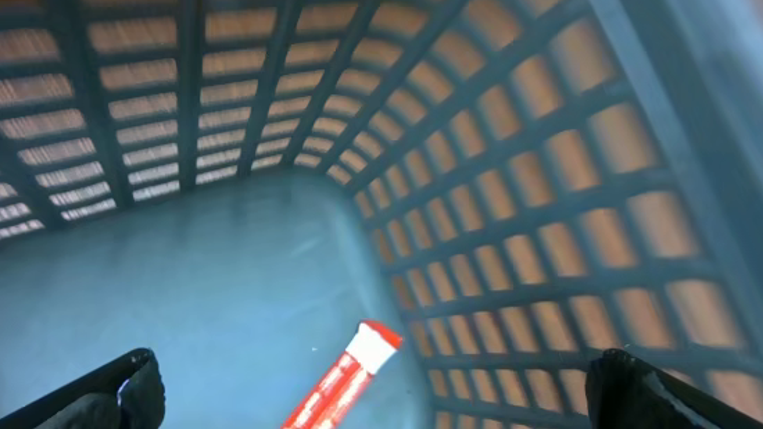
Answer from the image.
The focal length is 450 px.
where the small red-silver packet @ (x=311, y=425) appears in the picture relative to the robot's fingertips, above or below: Below.
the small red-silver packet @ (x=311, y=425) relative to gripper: Left 4.5cm / down 17.9cm / forward 13.0cm.
